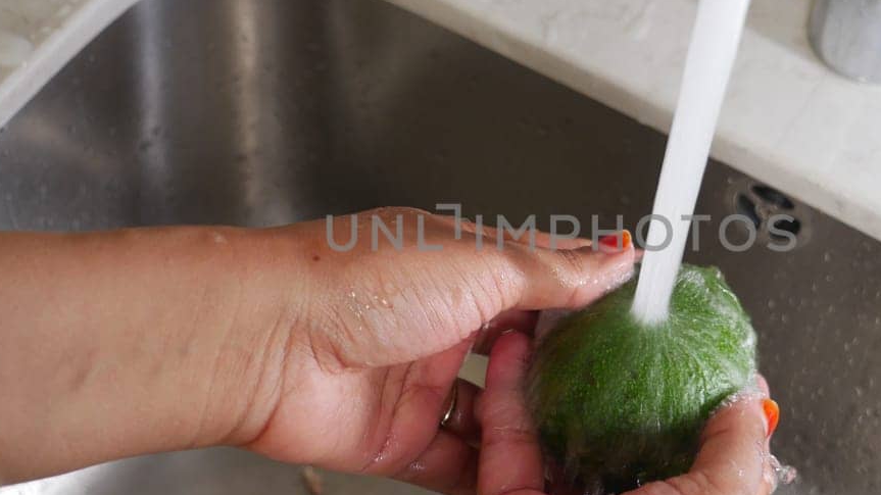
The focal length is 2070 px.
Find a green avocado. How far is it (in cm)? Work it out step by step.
Position in the image: (639, 381)
Edge pixels: (546, 453), (739, 304)
Size in pixels = sqrt((739 - 546)**2 + (453 - 304)**2) = 244 px
Actual size ~ 7.9 cm
Distance = focal length * actual size / size in pixels = 2070 * 7.9 / 244 = 67.0 cm
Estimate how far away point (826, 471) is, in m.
0.836
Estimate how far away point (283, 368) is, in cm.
67.6
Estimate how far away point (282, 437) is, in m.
0.698
